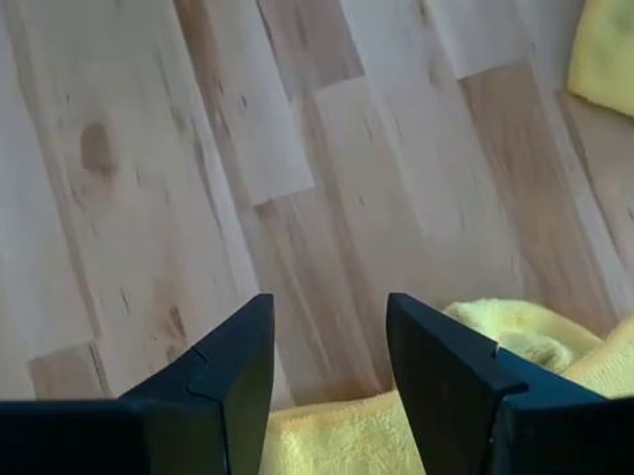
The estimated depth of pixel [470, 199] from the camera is 8.8 inches.
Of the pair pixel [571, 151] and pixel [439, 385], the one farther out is pixel [571, 151].
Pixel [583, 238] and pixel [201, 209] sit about 7.7 inches from each other.
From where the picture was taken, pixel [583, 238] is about 8.7 inches away.
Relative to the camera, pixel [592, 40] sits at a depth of 8.4 inches.
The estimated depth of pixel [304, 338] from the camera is 8.7 inches.
